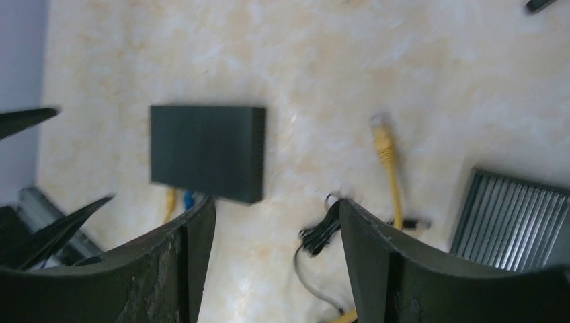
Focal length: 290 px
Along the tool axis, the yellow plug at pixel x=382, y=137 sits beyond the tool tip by 3.7 inches.
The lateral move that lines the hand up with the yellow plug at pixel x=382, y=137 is 3.4 inches to the right.
